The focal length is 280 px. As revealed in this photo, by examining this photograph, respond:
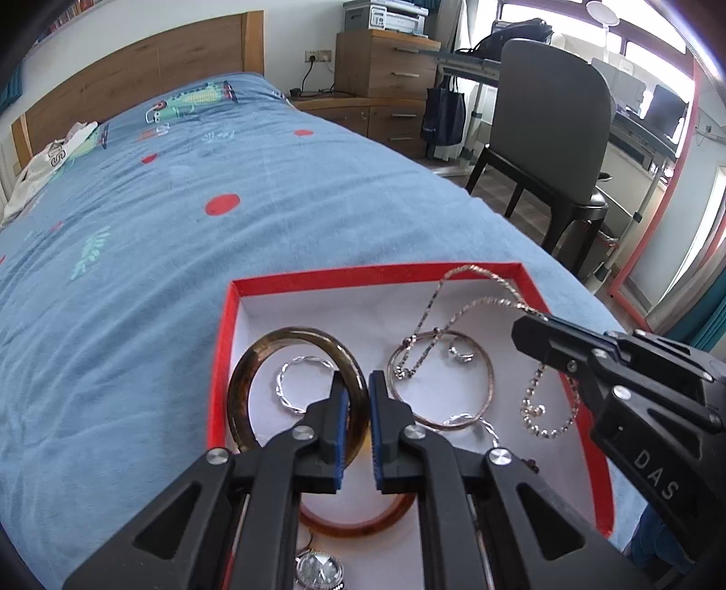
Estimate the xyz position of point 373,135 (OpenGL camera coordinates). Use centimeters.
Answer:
(8.0, 95.4, -135.8)

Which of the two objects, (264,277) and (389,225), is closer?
(264,277)

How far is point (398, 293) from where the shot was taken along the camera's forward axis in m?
0.183

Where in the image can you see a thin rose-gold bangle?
(440, 381)

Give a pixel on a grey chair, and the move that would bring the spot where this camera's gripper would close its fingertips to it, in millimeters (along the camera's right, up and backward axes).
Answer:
(554, 136), offset (543, 505, -395)

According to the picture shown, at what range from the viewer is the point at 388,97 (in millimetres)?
1206

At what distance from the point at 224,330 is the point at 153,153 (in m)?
0.618

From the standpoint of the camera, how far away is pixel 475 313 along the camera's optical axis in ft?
0.627

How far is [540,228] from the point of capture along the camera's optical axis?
121.4 cm

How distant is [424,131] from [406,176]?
121.8 centimetres

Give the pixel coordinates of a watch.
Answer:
(318, 572)

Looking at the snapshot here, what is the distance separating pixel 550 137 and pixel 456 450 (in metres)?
0.860

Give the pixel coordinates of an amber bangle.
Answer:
[359,522]

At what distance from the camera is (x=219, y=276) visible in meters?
0.206

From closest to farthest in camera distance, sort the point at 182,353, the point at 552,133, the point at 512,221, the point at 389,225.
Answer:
the point at 182,353 → the point at 389,225 → the point at 552,133 → the point at 512,221

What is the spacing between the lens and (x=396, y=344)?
0.578 ft

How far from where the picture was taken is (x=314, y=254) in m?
0.224

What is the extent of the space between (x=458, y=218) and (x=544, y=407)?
0.696ft

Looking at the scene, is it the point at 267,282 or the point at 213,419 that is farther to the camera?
the point at 267,282

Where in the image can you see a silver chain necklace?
(480, 273)

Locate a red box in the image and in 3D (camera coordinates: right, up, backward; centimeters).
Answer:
(363, 275), at (0.3, 1.9, -17.0)

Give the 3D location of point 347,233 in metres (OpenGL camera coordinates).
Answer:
(-0.011, 0.065, -0.242)

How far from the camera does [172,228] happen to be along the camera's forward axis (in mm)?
250
